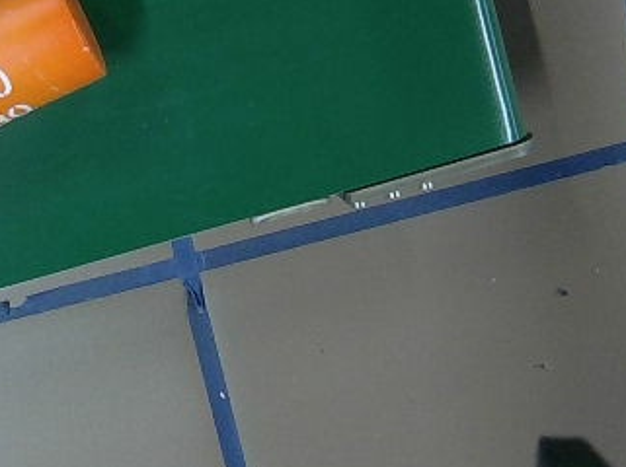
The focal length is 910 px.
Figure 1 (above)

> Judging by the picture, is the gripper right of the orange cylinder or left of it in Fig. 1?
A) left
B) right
B)
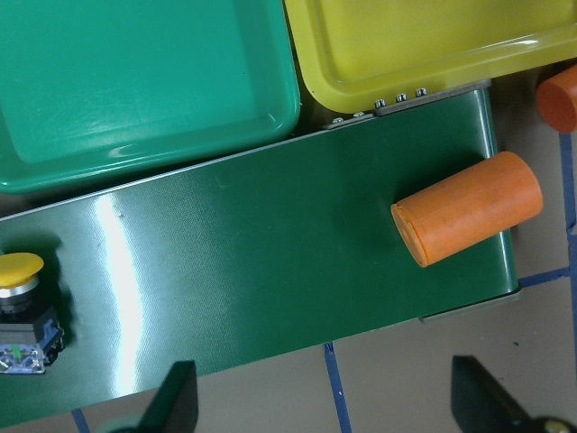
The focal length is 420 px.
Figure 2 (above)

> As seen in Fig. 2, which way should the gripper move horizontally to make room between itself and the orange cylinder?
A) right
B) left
B)
